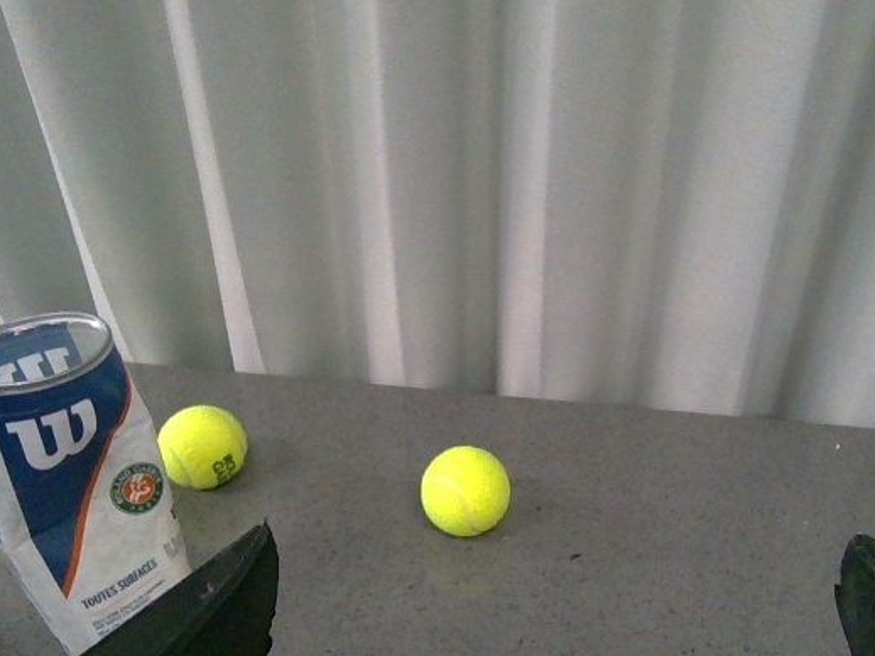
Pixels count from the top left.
### What's the distance from the claw tips to the can at (70, 475)? Measure in centimetres.
28.4 cm

